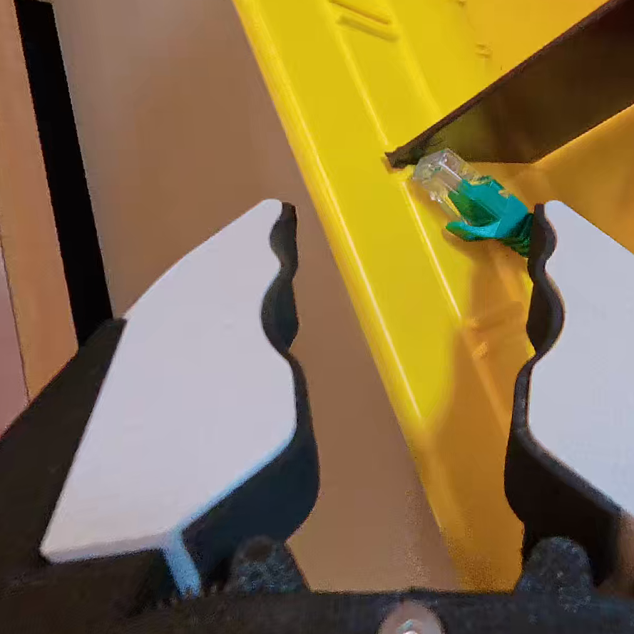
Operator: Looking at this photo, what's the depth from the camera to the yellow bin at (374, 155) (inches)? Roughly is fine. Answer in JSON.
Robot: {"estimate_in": 5}
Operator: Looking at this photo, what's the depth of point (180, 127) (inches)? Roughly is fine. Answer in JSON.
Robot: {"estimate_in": 13}
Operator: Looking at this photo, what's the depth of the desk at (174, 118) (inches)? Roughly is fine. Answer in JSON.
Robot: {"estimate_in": 13}
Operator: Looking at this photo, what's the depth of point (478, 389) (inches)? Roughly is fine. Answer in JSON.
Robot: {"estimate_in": 5}
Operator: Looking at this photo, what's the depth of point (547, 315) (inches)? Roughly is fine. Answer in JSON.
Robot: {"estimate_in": 4}
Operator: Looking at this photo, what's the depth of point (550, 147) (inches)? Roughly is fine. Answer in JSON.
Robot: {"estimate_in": 7}
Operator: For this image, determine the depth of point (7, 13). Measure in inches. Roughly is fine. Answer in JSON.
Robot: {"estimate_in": 15}
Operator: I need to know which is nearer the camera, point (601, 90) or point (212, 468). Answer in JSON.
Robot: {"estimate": "point (212, 468)"}
